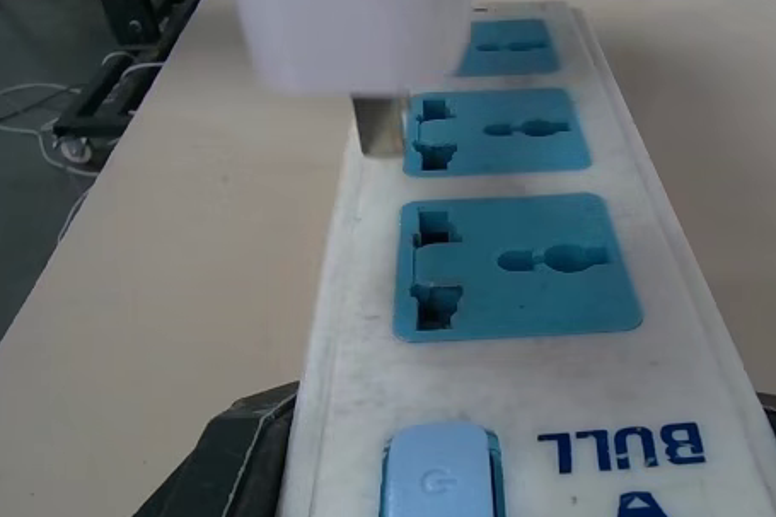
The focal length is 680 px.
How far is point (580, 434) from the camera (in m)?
0.071
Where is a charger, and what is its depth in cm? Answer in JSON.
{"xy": [353, 11], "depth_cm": 6.0}
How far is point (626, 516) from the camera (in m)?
0.065
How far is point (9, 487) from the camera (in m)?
0.111
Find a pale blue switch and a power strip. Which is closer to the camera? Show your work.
Pale blue switch: at (439, 505), depth ≈ 6.4 cm
Power strip: at (514, 284), depth ≈ 8.9 cm
Comparison: 6.4 < 8.9
Answer: pale blue switch
